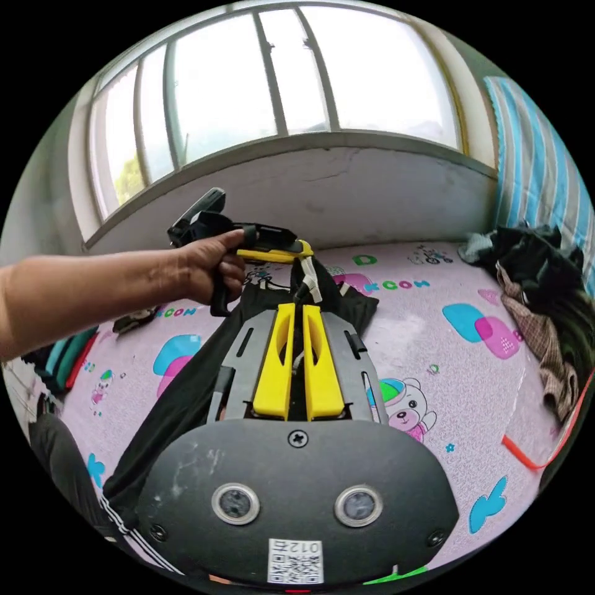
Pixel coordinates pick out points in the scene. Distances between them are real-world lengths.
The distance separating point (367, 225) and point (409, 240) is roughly 24.7cm.
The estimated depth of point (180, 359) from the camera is 36.7cm.
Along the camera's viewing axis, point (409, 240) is 74.0cm out.
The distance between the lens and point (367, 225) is 70.9cm.
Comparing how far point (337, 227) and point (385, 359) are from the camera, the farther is point (337, 227).
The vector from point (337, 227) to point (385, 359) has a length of 61.1cm.
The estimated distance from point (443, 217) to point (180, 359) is 122.6cm.
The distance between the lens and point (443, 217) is 64.4cm.
